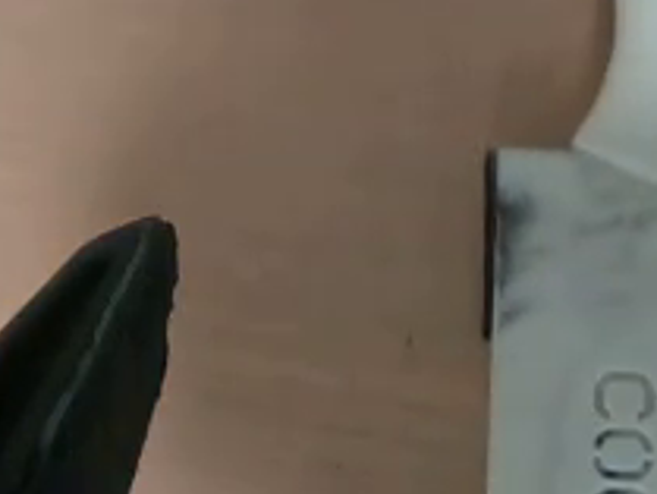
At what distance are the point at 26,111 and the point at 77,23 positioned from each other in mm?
21

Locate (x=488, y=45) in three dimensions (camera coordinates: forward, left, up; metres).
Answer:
(0.210, -0.033, 0.041)

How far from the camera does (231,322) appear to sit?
20.0 centimetres

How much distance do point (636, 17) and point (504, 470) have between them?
89 mm

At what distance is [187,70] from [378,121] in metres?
0.040

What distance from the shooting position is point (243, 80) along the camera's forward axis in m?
0.212

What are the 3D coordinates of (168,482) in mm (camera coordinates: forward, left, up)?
(194, 28, -43)

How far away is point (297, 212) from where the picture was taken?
0.671ft

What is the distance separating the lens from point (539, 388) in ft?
0.564

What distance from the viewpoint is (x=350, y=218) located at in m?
0.203

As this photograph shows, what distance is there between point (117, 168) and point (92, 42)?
1.08 inches

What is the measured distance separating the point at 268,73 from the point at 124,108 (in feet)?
0.095

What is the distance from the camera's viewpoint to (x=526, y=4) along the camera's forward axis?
0.211m

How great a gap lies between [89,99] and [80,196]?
0.020m

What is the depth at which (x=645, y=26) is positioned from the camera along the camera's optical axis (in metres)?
0.189

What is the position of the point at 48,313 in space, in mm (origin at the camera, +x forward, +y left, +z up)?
(105, 27, -6)

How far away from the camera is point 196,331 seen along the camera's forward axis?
0.657 feet

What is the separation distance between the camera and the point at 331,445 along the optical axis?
19.3 centimetres
